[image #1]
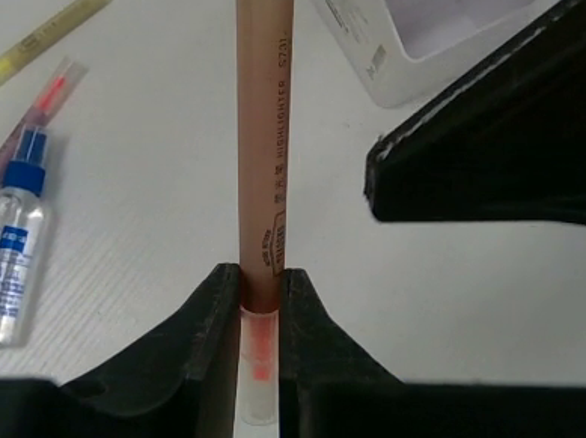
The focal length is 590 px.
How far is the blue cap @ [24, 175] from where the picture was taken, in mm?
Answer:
335
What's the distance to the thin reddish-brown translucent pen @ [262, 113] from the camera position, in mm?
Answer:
121
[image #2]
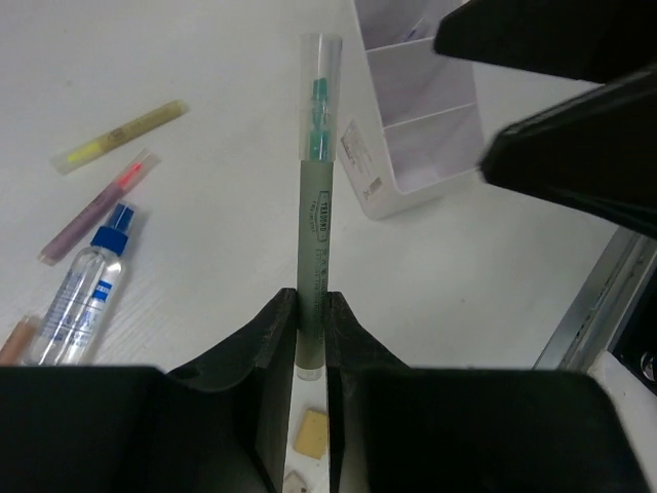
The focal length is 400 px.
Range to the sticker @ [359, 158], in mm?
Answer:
345
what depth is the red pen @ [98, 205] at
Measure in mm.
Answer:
316
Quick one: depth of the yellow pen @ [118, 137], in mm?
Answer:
334
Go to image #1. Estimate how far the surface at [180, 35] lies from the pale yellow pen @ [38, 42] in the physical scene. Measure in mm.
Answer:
90
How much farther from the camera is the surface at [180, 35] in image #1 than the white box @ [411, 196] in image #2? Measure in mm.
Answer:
57
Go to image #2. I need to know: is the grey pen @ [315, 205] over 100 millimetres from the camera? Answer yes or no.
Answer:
yes
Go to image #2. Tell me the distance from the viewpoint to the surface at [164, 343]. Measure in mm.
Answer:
309
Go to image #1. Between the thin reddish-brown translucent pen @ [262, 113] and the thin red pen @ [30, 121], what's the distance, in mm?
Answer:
285
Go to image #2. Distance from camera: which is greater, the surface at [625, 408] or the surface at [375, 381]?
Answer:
surface at [625, 408]
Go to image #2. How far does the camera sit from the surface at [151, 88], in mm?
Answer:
359
